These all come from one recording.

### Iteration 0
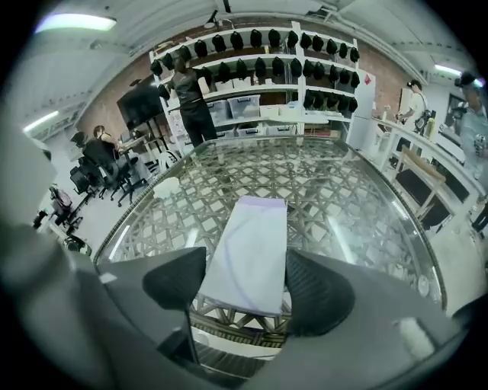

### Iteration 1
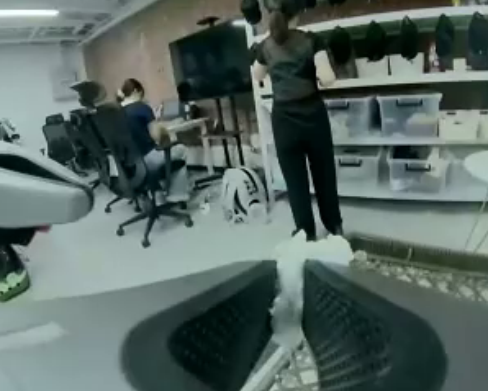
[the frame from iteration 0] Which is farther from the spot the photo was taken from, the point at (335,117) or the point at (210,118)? The point at (335,117).

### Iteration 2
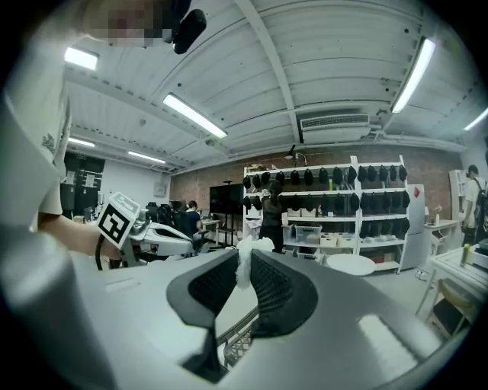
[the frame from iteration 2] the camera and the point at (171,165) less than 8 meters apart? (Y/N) Y.
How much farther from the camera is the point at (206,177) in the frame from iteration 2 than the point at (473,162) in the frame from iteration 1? 3.014 meters.
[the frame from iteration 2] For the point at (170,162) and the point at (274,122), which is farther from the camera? The point at (170,162).
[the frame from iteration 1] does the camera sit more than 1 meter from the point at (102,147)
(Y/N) Y.
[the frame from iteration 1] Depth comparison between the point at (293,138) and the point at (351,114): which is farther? The point at (351,114).
